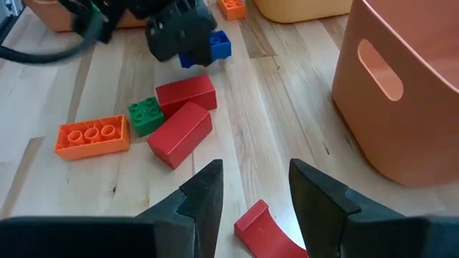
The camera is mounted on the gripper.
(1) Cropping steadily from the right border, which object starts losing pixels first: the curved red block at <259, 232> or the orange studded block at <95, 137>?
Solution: the curved red block
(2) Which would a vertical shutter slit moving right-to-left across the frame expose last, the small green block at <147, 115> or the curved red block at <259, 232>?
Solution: the small green block
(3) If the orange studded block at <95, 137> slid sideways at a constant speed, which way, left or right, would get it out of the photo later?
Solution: right
